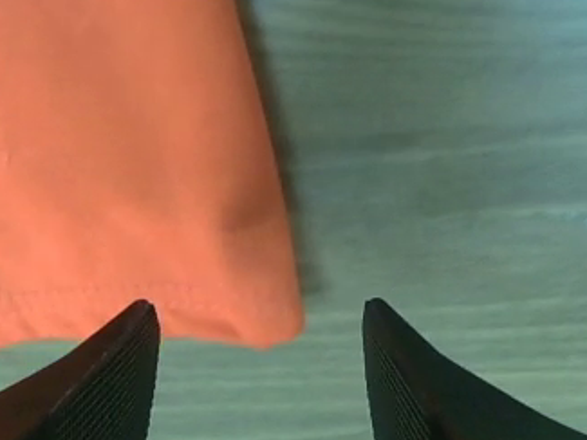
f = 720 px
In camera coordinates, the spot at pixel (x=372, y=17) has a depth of 135 millimetres.
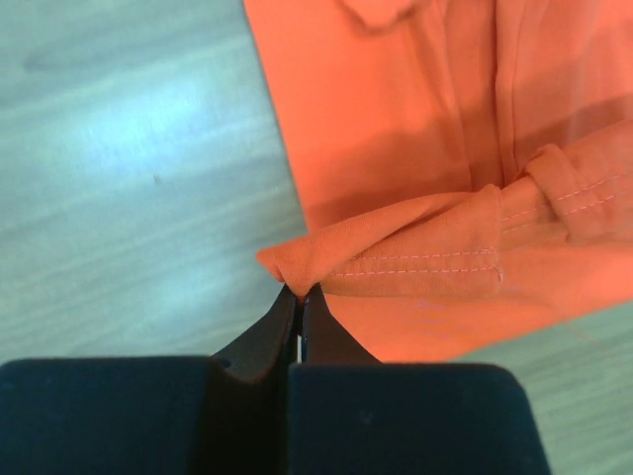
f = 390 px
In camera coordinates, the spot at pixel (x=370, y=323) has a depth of 230 millimetres.
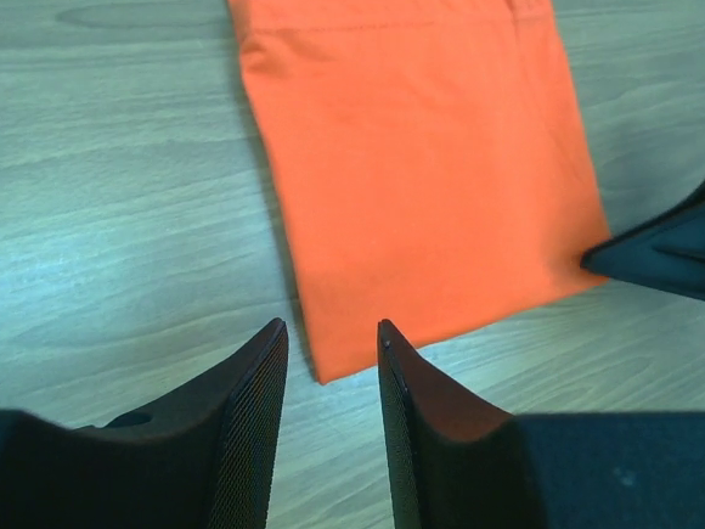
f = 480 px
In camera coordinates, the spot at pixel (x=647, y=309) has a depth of 372 millimetres.
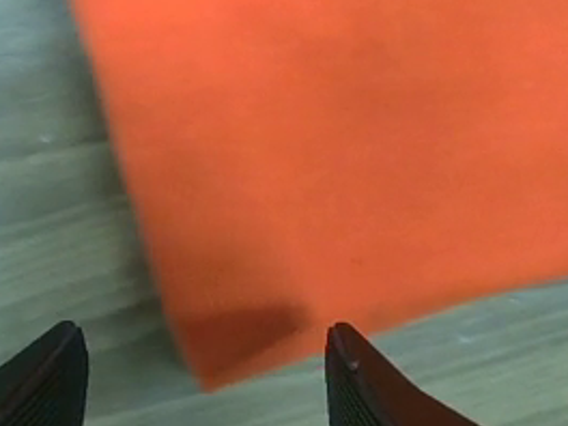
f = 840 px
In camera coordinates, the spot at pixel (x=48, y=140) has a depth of 150 millimetres.
